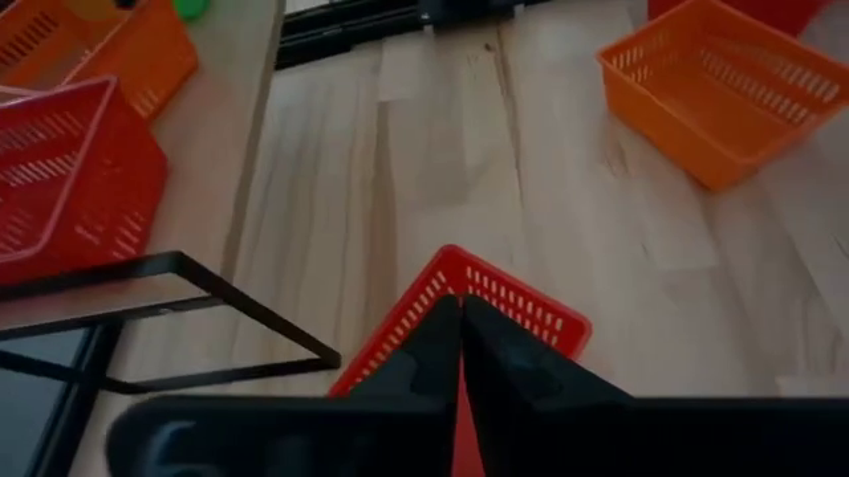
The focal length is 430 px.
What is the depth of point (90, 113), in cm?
24.5
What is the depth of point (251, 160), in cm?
26.8
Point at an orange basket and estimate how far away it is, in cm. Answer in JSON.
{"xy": [718, 85], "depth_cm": 38.3}
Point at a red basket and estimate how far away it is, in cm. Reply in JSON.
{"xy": [458, 273], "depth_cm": 30.9}
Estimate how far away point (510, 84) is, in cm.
44.7
